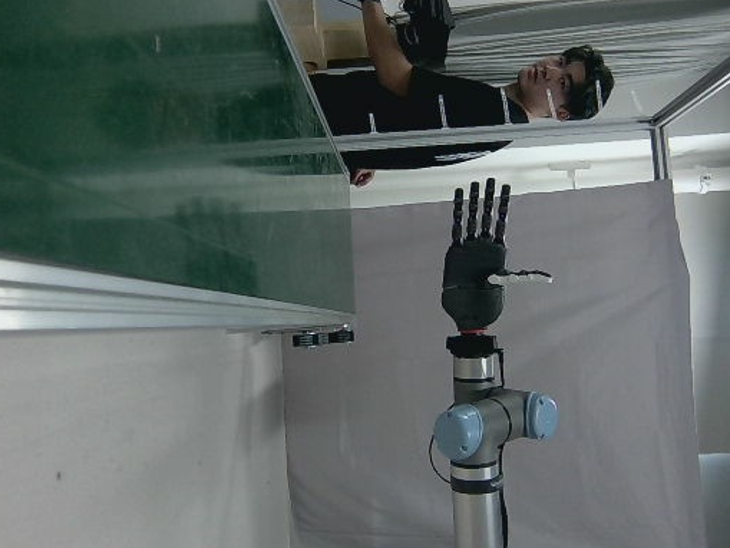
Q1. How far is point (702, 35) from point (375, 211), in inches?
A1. 71.7 in.

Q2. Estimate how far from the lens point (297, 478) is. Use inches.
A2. 61.7 in.

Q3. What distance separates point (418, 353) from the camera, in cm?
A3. 155.6 cm.

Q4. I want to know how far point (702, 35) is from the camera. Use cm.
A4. 254.3 cm.

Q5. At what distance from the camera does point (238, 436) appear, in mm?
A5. 1156 mm.

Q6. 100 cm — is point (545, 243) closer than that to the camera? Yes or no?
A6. No.

